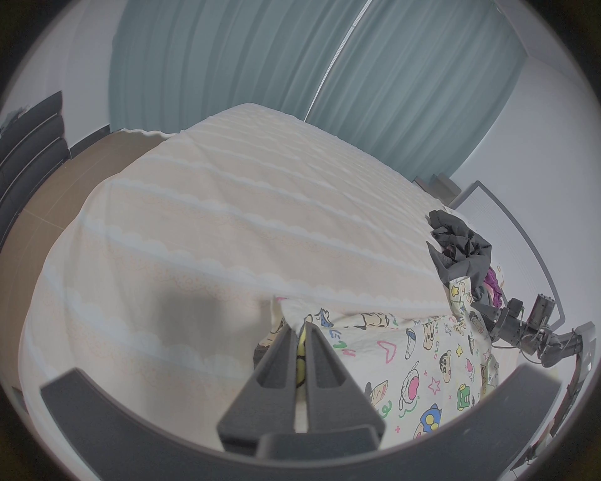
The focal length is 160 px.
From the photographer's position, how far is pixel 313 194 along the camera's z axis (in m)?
0.282

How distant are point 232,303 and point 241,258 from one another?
4.5 centimetres

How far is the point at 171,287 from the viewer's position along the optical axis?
10.8 centimetres

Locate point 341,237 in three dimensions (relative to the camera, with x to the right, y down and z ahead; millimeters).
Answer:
(62, -3, 235)

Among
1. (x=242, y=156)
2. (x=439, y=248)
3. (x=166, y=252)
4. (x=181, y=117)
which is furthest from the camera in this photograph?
(x=181, y=117)

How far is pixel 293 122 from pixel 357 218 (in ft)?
2.059

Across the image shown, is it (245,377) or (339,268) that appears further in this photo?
(339,268)

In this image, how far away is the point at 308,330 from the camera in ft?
0.258

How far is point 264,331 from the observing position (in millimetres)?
116

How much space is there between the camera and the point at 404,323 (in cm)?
15.1

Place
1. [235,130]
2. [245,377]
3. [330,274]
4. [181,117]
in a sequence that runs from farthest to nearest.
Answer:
[181,117], [235,130], [330,274], [245,377]

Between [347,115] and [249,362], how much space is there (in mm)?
1364

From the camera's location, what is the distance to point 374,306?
17.6 cm

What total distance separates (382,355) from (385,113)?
1.451 metres

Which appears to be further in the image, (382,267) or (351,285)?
(382,267)

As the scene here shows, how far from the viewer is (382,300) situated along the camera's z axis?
18.8 centimetres

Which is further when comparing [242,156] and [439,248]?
[439,248]

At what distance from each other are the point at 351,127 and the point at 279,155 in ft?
3.428

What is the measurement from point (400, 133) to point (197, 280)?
5.205ft

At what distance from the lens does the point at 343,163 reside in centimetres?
49.2

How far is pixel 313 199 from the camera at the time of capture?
270 millimetres

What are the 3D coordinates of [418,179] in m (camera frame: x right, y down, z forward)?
(1.264, -0.644, 1.425)

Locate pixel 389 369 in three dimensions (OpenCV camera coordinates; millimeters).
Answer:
(78, 111, 106)
